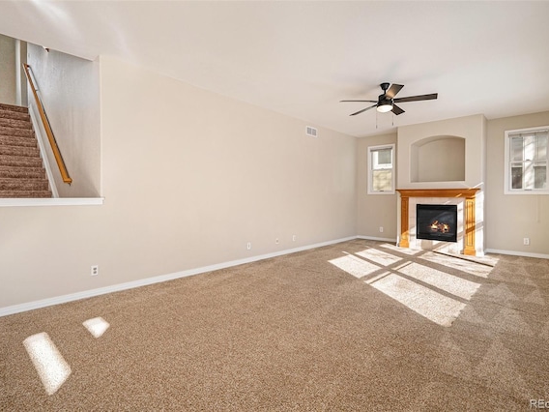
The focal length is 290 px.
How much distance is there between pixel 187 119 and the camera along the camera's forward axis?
4324 millimetres

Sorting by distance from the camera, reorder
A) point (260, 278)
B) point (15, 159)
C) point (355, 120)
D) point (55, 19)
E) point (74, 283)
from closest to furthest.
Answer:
point (55, 19)
point (74, 283)
point (260, 278)
point (15, 159)
point (355, 120)

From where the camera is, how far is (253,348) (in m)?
2.22

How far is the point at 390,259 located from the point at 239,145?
3.42 meters

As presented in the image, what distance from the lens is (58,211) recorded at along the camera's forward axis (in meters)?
3.27

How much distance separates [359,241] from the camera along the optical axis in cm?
741

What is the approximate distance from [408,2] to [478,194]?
15.2 feet

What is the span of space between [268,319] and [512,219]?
228 inches

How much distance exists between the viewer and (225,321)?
2.72m

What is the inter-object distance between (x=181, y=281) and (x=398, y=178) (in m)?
5.35

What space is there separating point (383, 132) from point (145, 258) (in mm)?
6269

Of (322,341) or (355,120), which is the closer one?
(322,341)

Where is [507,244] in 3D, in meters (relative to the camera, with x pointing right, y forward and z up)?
(4.80, 5.83, -0.78)

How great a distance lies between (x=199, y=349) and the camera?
2.22 metres

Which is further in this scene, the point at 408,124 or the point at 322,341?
the point at 408,124

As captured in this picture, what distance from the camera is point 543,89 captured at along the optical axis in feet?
14.2

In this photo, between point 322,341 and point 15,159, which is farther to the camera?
point 15,159

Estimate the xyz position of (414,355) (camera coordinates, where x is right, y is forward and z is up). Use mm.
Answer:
(1017, 2082, -1084)

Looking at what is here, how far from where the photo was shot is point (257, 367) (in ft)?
6.47

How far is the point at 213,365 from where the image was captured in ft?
6.60

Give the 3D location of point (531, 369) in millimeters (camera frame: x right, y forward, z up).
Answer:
(1713, 1887, -1092)

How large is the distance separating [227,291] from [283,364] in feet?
5.62

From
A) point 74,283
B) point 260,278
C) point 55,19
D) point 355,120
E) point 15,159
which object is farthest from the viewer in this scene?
point 355,120
